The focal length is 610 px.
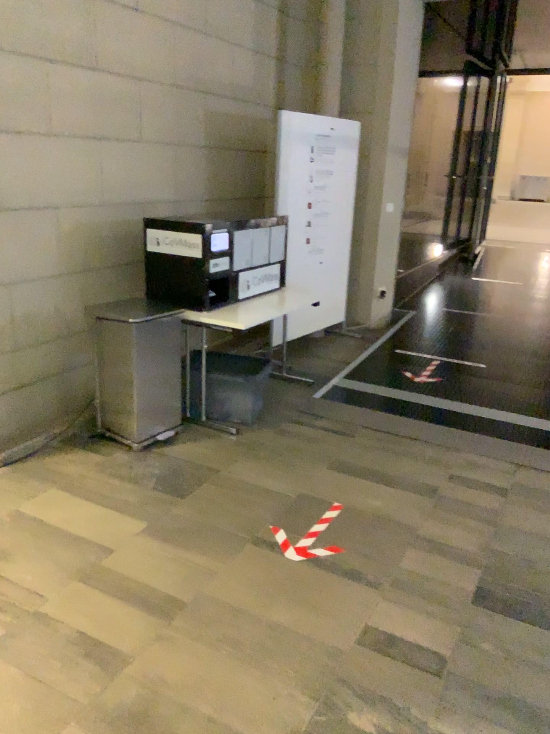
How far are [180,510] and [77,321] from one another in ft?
5.25

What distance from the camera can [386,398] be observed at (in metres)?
4.24

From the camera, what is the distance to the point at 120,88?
12.7ft

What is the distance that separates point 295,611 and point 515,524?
123 cm

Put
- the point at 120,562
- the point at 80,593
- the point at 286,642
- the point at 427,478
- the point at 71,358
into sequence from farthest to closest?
the point at 71,358 → the point at 427,478 → the point at 120,562 → the point at 80,593 → the point at 286,642

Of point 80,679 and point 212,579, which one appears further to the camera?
point 212,579

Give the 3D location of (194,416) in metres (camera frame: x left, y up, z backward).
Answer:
(0.50, -0.36, -3.90)

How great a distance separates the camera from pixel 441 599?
2342 millimetres

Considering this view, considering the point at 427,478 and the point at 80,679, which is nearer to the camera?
the point at 80,679

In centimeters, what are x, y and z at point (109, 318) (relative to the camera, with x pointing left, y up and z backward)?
(90, 22, -336)

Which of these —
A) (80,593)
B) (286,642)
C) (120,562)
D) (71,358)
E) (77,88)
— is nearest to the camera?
(286,642)

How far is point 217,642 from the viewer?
208 cm

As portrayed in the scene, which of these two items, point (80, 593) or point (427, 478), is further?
point (427, 478)

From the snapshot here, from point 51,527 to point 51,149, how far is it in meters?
2.08

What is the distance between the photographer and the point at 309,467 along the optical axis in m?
3.33

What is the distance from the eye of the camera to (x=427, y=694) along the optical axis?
191cm

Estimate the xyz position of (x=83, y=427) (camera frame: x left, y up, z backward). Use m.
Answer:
(1.19, -0.42, -3.82)

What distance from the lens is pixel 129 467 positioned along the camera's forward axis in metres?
3.24

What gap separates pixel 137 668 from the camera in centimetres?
197

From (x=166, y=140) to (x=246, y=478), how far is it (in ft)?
8.40

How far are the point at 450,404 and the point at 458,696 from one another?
2.50 m

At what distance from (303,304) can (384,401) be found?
1.16 metres

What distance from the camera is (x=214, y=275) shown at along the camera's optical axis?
12.5 feet
